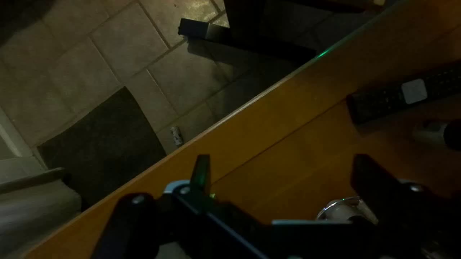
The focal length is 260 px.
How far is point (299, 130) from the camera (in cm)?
45.7
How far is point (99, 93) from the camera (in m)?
1.327
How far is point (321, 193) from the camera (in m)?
0.460
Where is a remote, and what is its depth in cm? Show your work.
Location: (375, 103)
Endpoints: (403, 81), (411, 106)
Apparent size = sqrt((411 - 403)**2 + (106 - 81)**2) = 26 px
Real size ~ 4.2 cm
Distance = focal length * real size / apparent size = 260 * 4.2 / 26 = 42.0 cm
